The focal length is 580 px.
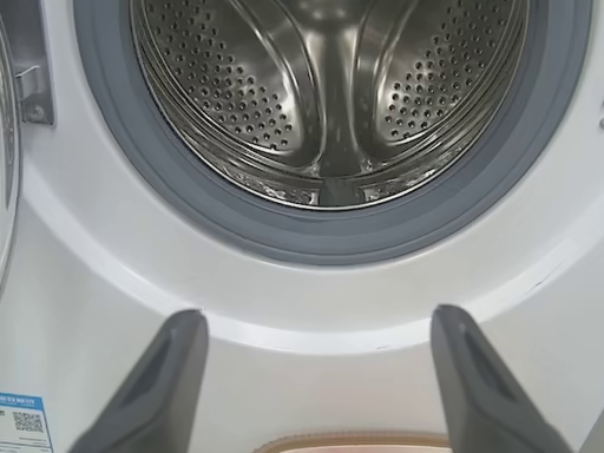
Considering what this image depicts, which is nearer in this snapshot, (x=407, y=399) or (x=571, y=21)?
(x=571, y=21)

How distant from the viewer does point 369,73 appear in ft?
1.404

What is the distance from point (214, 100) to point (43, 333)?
0.228m

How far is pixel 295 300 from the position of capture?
17.55 inches

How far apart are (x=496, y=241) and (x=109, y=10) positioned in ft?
0.982

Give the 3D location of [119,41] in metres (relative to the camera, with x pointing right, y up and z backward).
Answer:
(-0.115, 0.117, -0.367)

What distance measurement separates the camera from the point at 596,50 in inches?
13.72

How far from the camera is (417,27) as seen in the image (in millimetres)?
405

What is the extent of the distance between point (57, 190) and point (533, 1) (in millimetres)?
337

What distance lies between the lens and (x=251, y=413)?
492mm

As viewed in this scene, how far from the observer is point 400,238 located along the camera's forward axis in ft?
1.366

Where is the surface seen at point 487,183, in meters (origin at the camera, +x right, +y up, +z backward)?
(0.126, 0.029, -0.391)

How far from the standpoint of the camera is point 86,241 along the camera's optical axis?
424 millimetres

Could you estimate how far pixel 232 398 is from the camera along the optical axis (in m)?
0.483

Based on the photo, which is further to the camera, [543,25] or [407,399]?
[407,399]

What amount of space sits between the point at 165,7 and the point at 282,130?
0.118 meters

